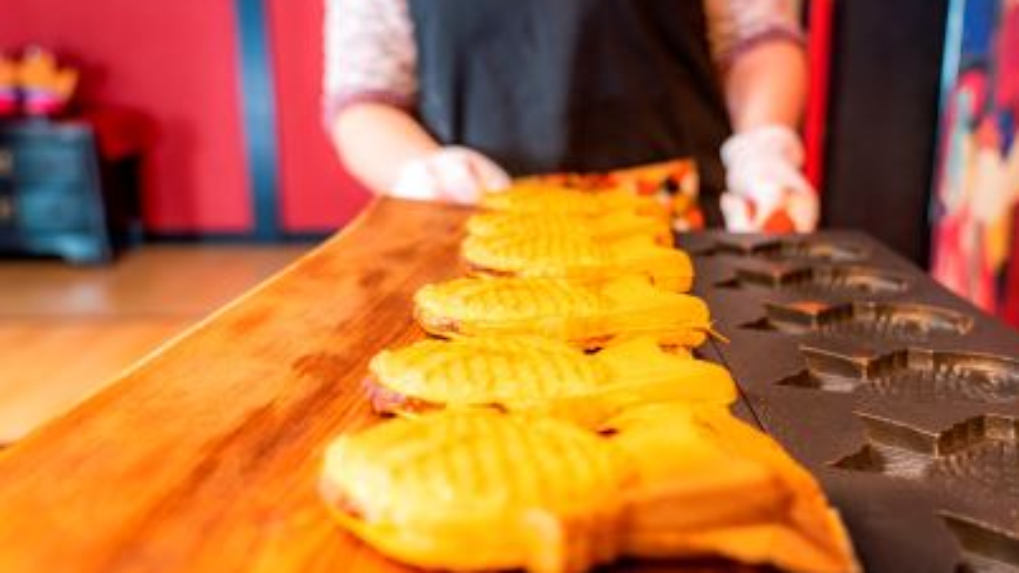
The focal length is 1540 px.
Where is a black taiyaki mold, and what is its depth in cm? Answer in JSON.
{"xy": [921, 376], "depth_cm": 67.2}
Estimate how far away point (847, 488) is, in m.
0.568
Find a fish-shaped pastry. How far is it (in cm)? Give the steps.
Position in the image: (581, 493)
Opposite edges: (323, 482), (835, 513)
Size in the image = √((835 - 323)² + (513 - 482)²) = 513 px
True size ≈ 16.5 cm
Depth = focal length × true size / size in the image = 1540 × 16.5 / 513 = 49.5 cm
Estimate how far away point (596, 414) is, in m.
0.558
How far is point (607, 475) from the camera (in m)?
0.500
